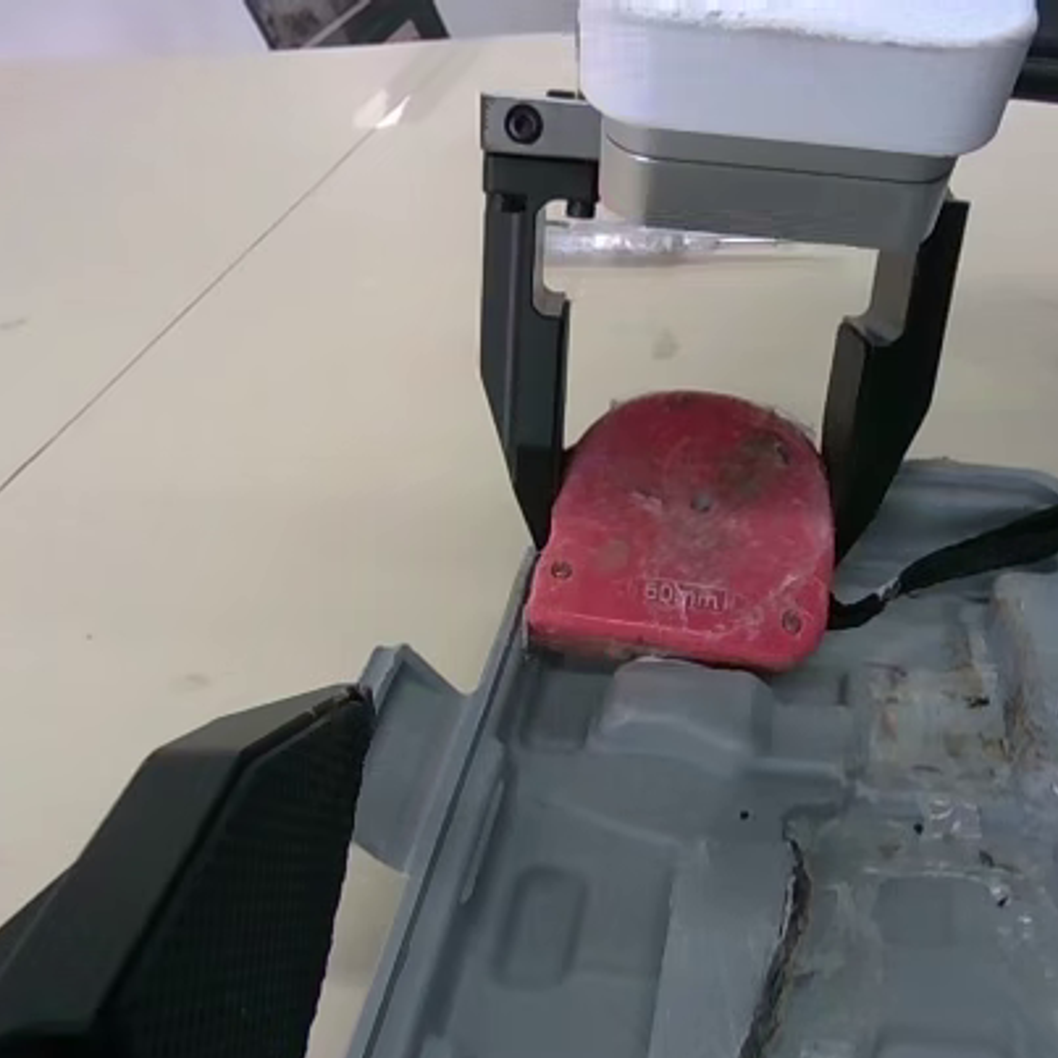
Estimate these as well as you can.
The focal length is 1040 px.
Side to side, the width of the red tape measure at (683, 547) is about 2.2 inches.
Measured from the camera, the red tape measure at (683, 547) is 8.0 inches away.
